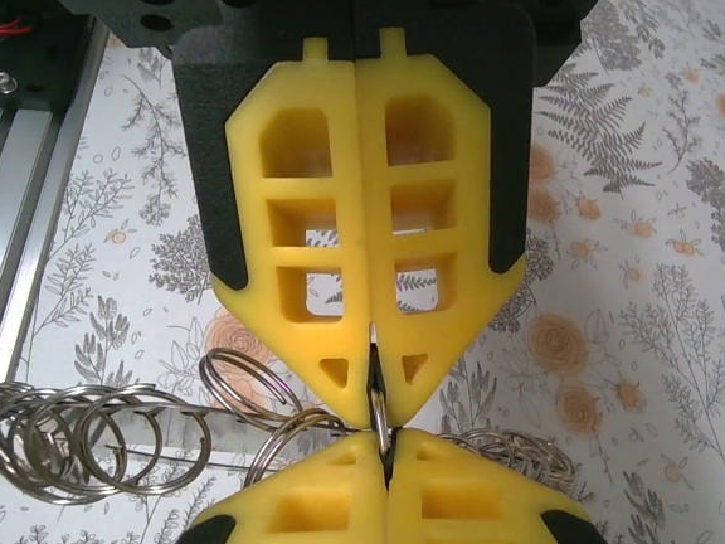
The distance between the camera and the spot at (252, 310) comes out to 3.2 inches.
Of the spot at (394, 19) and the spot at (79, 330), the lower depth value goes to the spot at (394, 19).
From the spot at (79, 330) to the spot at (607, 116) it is 16.7 inches.
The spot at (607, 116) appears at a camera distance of 16.2 inches.
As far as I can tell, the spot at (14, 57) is 13.2 inches from the camera.
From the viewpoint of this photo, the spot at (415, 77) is 2.8 inches away.
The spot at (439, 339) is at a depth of 3.3 inches.
